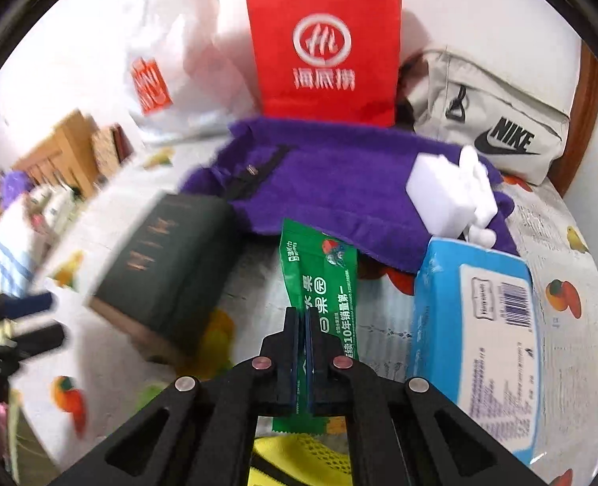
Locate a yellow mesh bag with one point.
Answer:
(297, 458)

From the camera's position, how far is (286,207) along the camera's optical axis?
0.20m

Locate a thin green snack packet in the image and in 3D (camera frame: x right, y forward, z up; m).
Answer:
(320,268), at (0.013, 0.144, -0.015)

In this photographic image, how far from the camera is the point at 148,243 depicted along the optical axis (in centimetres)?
15.1

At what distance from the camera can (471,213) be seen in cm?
17.8

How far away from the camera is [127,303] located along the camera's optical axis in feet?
0.40

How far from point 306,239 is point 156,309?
0.10 meters

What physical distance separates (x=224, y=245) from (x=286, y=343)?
0.371ft

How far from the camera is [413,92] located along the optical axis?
313 millimetres

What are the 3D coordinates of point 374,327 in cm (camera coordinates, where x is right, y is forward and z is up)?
(5.7, 17.0, -6.3)

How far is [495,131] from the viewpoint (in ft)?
0.85

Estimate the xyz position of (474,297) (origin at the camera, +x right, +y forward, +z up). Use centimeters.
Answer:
(10.3, 11.3, -3.1)

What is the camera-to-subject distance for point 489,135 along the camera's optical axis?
0.27 meters

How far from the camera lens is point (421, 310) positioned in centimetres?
14.3

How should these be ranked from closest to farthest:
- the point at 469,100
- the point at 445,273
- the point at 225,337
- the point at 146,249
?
the point at 445,273, the point at 146,249, the point at 225,337, the point at 469,100

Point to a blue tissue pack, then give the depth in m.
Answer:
(475, 319), 0.105 m

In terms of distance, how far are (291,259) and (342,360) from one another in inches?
2.85

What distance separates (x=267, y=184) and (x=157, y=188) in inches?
6.72

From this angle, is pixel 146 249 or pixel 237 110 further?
pixel 237 110

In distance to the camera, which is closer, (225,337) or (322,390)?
(322,390)

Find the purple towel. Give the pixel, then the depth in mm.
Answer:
[336,180], 275 mm
